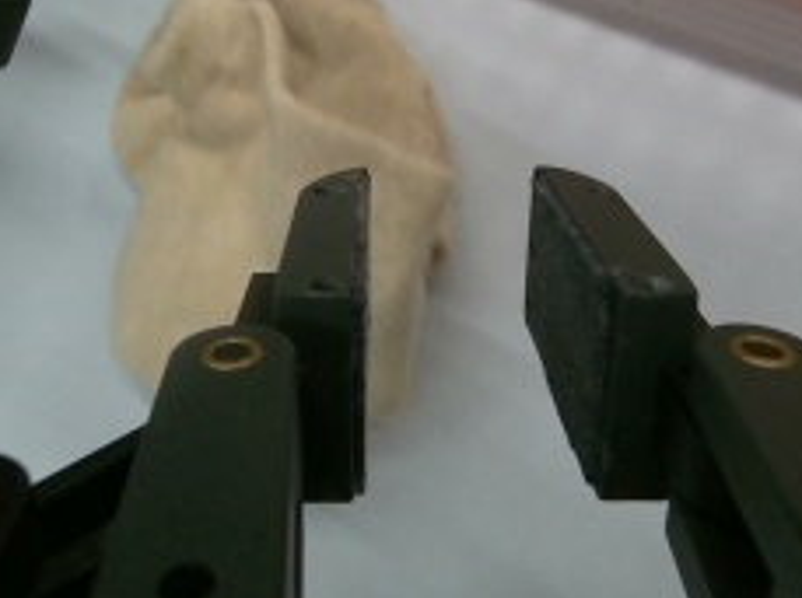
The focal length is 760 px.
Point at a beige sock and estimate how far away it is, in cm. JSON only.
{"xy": [274, 96], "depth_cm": 16.6}
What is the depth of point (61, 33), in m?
0.24
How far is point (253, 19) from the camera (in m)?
0.18
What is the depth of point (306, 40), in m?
0.19
